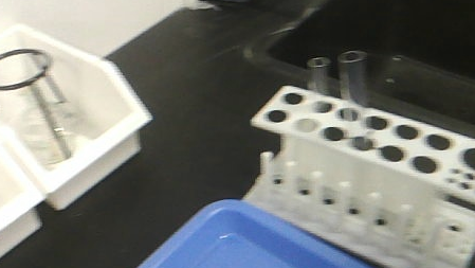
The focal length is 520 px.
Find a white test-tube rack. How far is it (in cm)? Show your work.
Pixel: (377, 199)
Endpoints: (338, 244), (394, 115)
Span in the image = sqrt((394 - 338)^2 + (244 - 115)^2) = 141 px
Actual span ≈ 13.5 cm
Depth = focal length * actual span / span in the image = 520 * 13.5 / 141 = 49.8 cm
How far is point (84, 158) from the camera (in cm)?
56.9
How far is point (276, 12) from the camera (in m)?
0.87
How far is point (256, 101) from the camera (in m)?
0.71
